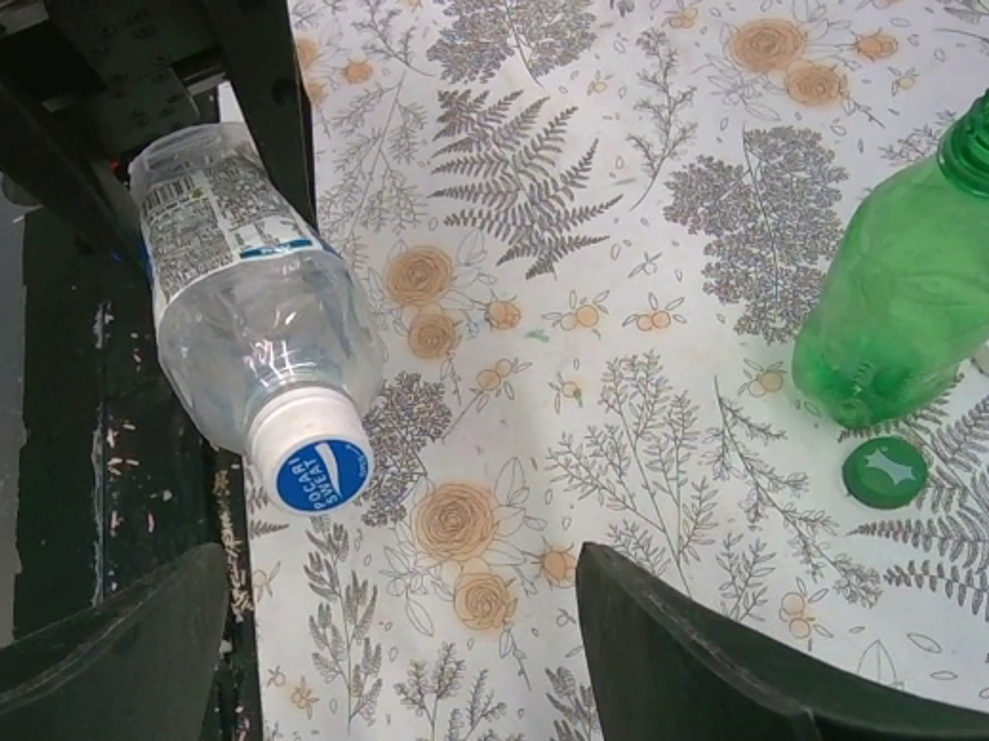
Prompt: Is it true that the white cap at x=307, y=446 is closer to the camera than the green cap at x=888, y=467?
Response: Yes

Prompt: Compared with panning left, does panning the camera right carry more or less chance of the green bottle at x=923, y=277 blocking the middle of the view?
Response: More

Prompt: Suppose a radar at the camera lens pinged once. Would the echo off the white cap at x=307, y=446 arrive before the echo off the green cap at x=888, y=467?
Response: Yes

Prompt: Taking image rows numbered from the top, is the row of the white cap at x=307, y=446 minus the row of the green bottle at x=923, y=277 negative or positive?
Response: Positive

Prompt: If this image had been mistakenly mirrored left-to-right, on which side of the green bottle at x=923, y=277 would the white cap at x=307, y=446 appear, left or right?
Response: Right

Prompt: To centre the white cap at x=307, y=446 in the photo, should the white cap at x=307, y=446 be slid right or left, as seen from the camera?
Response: Right

